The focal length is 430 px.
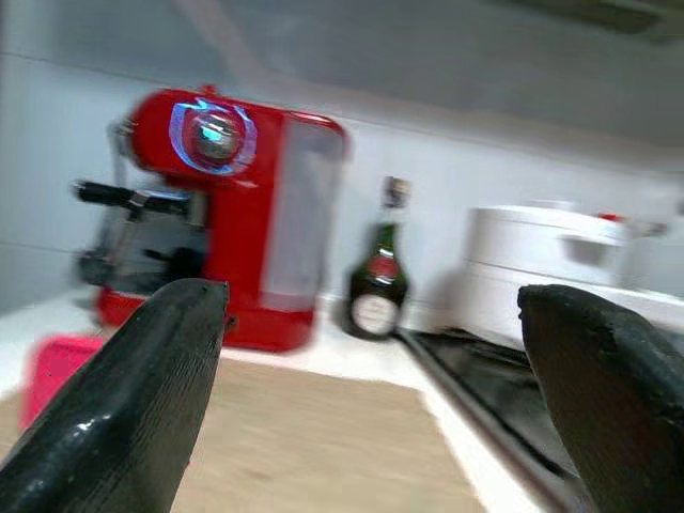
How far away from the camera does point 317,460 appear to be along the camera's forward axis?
290 millimetres

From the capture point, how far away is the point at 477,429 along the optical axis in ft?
1.27

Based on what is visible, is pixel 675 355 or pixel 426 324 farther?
pixel 426 324

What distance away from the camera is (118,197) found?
55.1 cm

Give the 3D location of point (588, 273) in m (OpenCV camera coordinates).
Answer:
(0.291, 0.027, 0.503)

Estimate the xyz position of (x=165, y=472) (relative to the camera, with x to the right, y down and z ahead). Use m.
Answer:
(-0.028, 0.035, 0.068)

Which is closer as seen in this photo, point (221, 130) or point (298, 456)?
point (298, 456)

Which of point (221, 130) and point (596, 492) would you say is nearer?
point (596, 492)

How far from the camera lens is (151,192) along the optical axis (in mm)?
509

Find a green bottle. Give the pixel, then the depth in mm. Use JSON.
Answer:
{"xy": [376, 294], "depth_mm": 627}

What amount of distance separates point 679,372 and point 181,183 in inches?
19.59

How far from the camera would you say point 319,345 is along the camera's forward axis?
0.57 m

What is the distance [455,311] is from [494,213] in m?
0.15

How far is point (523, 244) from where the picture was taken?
0.52 metres

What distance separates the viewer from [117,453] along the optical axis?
5.5cm

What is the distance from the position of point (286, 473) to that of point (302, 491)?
0.060 ft

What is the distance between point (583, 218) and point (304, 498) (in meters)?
0.43

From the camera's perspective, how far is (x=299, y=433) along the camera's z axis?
32.3 cm
